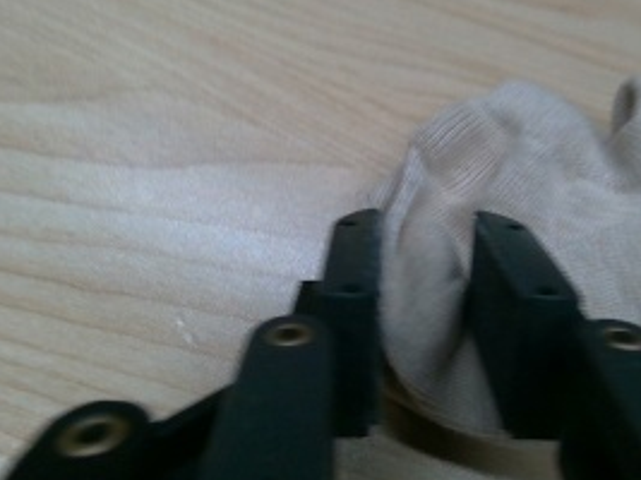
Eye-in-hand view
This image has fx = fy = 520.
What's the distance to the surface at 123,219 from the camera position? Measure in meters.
approximately 0.122 metres
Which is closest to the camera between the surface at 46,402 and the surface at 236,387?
the surface at 236,387
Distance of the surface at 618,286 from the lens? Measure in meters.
approximately 0.102 metres
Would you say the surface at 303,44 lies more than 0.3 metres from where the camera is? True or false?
false
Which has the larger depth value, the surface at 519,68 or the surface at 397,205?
the surface at 519,68
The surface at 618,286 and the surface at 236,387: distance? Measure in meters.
approximately 0.082 metres
